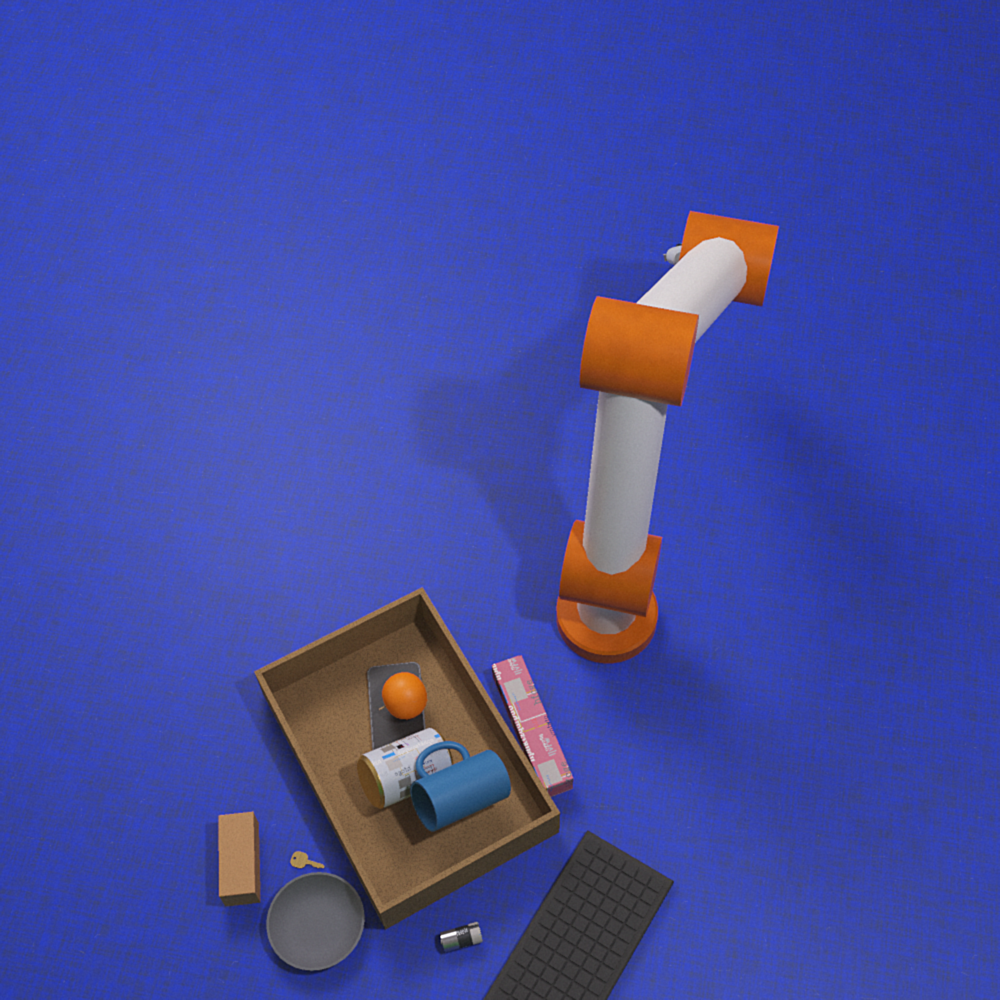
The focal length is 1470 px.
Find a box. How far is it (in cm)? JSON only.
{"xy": [532, 725], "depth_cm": 198.9}
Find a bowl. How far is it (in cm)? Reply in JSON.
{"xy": [315, 921], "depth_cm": 189.4}
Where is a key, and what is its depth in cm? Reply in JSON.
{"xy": [303, 861], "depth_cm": 193.6}
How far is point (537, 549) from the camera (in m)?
2.178
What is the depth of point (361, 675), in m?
2.075
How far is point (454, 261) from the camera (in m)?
2.473
